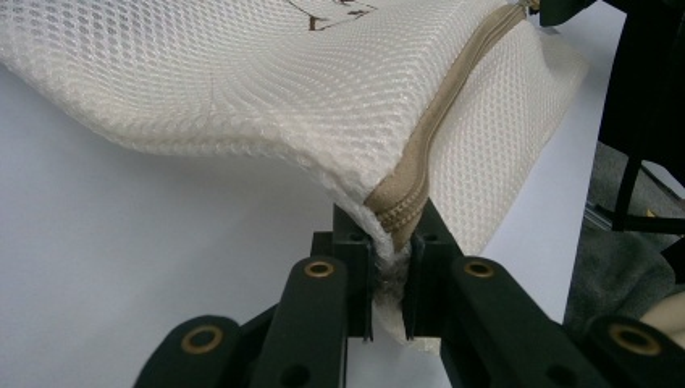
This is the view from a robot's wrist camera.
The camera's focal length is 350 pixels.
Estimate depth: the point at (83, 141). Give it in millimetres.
The depth is 205mm.
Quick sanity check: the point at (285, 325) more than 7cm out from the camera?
nope
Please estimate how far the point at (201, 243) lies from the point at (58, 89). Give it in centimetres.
8.5cm or so.
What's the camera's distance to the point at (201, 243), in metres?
Roughly 0.165m from the viewpoint.
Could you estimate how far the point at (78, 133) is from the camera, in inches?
That's 8.2in.
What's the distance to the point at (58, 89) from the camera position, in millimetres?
142mm.
